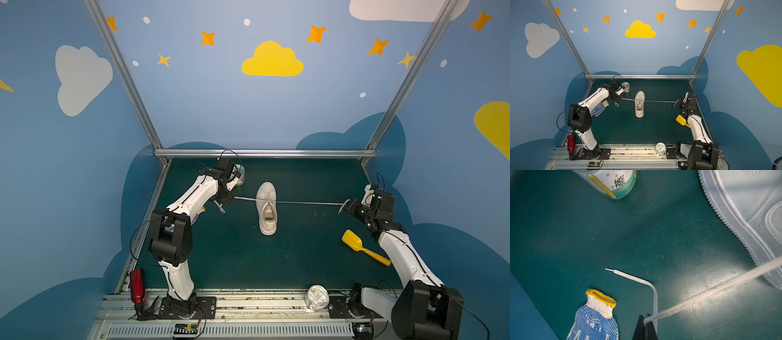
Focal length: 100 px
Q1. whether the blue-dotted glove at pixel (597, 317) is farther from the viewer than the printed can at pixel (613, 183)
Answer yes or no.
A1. yes

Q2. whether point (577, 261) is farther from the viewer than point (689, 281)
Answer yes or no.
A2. yes

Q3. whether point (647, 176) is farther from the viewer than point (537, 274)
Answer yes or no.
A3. no

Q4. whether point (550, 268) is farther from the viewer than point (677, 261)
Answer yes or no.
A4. yes

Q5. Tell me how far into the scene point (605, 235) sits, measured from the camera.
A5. 21.0 cm

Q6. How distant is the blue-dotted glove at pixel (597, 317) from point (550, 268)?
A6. 17.9 cm

